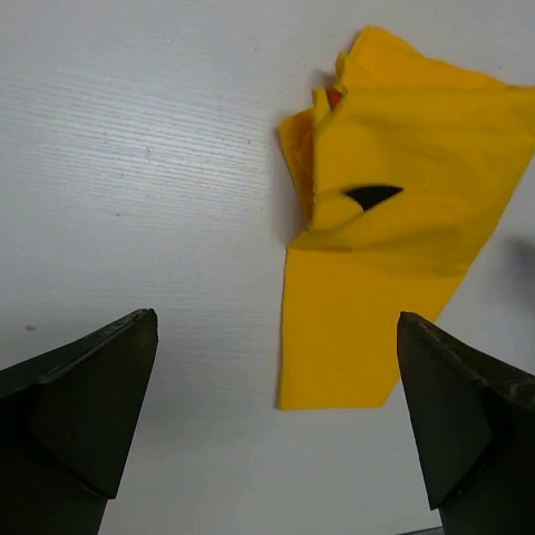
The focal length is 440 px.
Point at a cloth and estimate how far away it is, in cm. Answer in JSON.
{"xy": [408, 155], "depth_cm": 33.6}
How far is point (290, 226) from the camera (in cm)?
37.2
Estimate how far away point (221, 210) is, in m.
0.35
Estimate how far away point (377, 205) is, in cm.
35.1
